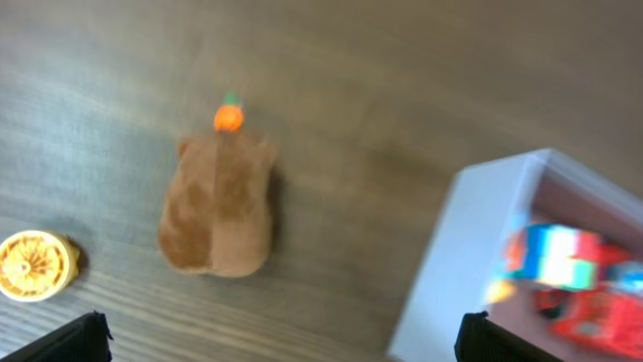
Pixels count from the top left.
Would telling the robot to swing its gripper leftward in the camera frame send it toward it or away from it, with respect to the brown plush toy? toward it
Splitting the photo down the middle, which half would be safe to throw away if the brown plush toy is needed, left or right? right
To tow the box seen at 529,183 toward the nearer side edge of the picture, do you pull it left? no
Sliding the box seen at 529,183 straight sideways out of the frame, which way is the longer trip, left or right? left
